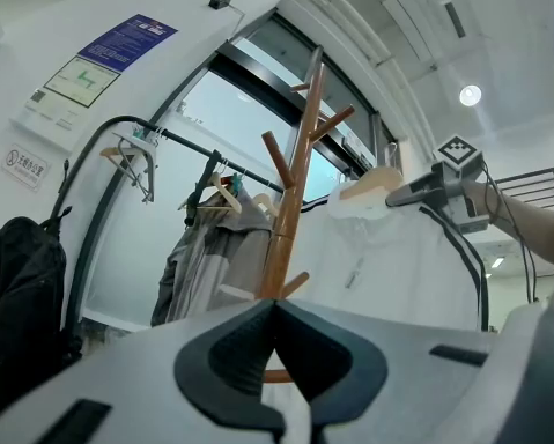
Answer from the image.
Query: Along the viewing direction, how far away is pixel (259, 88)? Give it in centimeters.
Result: approximately 128.3 cm
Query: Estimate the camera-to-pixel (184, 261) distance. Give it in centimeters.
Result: approximately 60.6 cm
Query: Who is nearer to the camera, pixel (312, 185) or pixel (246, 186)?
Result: pixel (246, 186)
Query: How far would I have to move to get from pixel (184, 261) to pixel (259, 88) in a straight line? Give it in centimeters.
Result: approximately 148.9 cm
